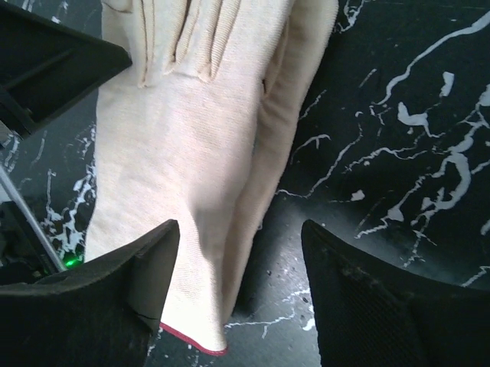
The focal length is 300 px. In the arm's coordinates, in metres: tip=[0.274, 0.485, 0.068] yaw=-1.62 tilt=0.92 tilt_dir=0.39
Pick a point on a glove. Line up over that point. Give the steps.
Glove: at (296, 59)
Spot straight below the gripper: (277, 214)
Offset right in the image ≈ 0.019 m
Offset up in the image ≈ 0.087 m
Image right, in the arm's axes = (cos(yaw), sin(yaw)) = (cos(-1.62), sin(-1.62)) = (-0.049, -0.999)
Image up, in the arm's axes = (-sin(yaw), cos(yaw)) = (0.999, -0.049)
Move = offset right × image right + offset up × image up = 0.019 × (-0.049, -0.999) + 0.087 × (0.999, -0.049) = (0.086, -0.023) m
Goal = tip + move = (0.274, 0.485) + (0.086, -0.023) = (0.360, 0.462) m
Distance to move = √(0.086² + (-0.023)²) = 0.089 m
Already lined up (within 0.02 m)? 0.089 ≥ 0.02, so no
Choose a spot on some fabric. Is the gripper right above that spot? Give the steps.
Fabric: at (178, 128)
Spot straight below the gripper: (277, 214)
Offset right in the image ≈ -0.038 m
Offset up in the image ≈ 0.051 m
Image right, in the arm's axes = (cos(yaw), sin(yaw)) = (cos(-1.62), sin(-1.62)) = (-0.049, -0.999)
Image up, in the arm's axes = (-sin(yaw), cos(yaw)) = (0.999, -0.049)
Move = offset right × image right + offset up × image up = -0.038 × (-0.049, -0.999) + 0.051 × (0.999, -0.049) = (0.053, 0.035) m
Goal = tip + move = (0.274, 0.485) + (0.053, 0.035) = (0.327, 0.520) m
Distance to move = √(0.053² + 0.035²) = 0.064 m
Lined up (within 0.02 m)? 0.064 ≥ 0.02, so no
